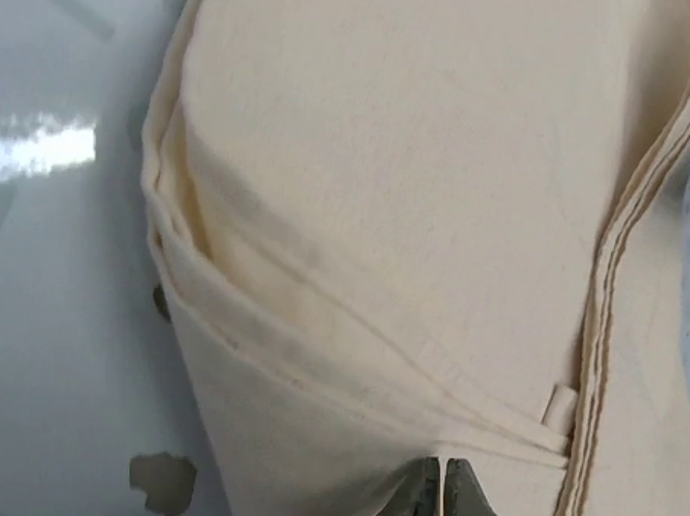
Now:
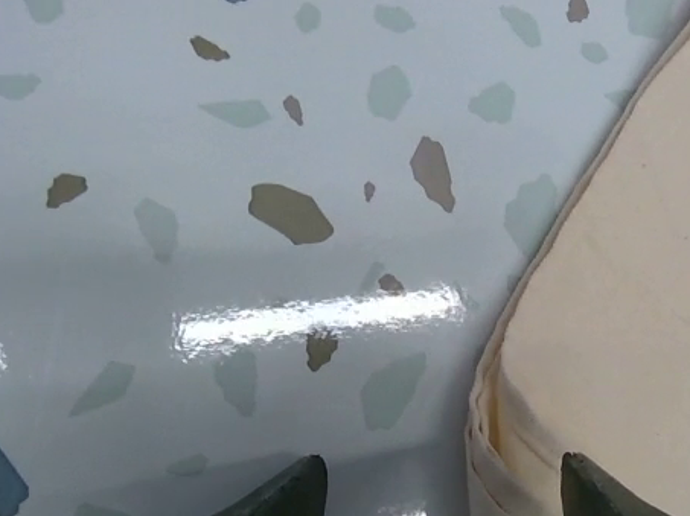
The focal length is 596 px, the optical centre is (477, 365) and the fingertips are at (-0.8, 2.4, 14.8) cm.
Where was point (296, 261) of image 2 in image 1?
out of view
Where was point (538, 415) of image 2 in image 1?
[266, 198]
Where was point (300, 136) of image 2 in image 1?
out of view
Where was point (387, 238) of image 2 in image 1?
out of view
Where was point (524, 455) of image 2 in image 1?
[255, 262]
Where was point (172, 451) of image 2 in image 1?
out of view
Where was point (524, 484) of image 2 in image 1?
[264, 307]
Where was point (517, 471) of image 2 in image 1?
[248, 285]
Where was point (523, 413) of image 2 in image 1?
[241, 196]
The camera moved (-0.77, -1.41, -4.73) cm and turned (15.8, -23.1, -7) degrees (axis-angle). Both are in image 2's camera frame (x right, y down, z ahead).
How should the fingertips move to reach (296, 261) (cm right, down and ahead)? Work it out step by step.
In image 1: out of view, so can't triangulate
Depth by eye: about 14.7 cm
Right of the camera = (x - centre x) * depth / focal length = (296 - 477) * 14.7 / 596 = -4.5 cm
Down from the camera = (y - centre y) * depth / focal length = (261 - 365) * 14.7 / 596 = -2.6 cm
From the fingertips = (right, down, depth) - fingertips = (-4.5, -2.6, 14.7) - (-0.8, 2.4, 14.8) = (-3.7, -5.0, -0.1) cm
If I closed now, would that point be between the fingertips? no
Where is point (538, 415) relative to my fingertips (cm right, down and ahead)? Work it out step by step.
In image 1: (266, 198)
Lens distortion: small
Corrected for the turn = (266, 198) rotated by (-15.8, 23.1, 7) degrees = (529, 364)
Shift in y = 364 - 415 = -51 px
Pixels from centre = 364 - 365 = -1 px
Depth = (focal length * move down - pixels from centre * move ahead) / shift = (596 * (-1.41) - (-1) * (-4.73)) / (-51) = (-840.36 - 4.73) / (-51) = -845.09 / (-51) = 16.6 cm
Right of the camera = (x - centre x) * depth / focal length = (538 - 477) * 16.6 / 596 = 1.7 cm
Down from the camera = (y - centre y) * depth / focal length = (415 - 365) * 16.6 / 596 = 1.4 cm
From the fingertips = (right, down, depth) - fingertips = (1.7, 1.4, 16.6) - (-0.8, 2.4, 14.8) = (2.5, -1.0, 1.8) cm
If I closed now, would that point be between the fingertips? no
